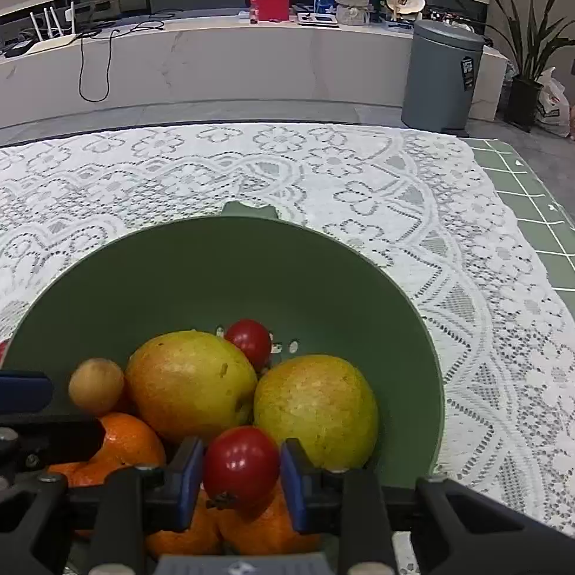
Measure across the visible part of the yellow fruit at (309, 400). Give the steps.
Physical size ≈ 6.1 cm
Endpoints: (264, 375), (376, 439)
Size in the image = √((376 - 264)² + (439 - 375)²) = 129 px
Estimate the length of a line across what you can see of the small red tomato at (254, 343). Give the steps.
Physical size ≈ 2.9 cm
Endpoints: (235, 323), (269, 358)
Size in the image = √((269 - 235)² + (358 - 323)²) = 49 px
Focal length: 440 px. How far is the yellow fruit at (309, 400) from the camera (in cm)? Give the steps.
Depth = focal length · physical size / size in the image = 440 · 6.1 / 129 = 20.8 cm
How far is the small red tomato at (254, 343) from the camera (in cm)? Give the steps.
Depth = focal length · physical size / size in the image = 440 · 2.9 / 49 = 26.0 cm
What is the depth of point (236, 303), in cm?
26.8
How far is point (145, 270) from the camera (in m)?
0.246
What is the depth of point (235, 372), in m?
0.213
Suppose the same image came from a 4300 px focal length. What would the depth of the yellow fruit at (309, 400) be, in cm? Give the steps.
Depth = focal length · physical size / size in the image = 4300 · 6.1 / 129 = 203.3 cm
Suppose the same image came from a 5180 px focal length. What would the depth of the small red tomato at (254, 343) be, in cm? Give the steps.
Depth = focal length · physical size / size in the image = 5180 · 2.9 / 49 = 306.6 cm
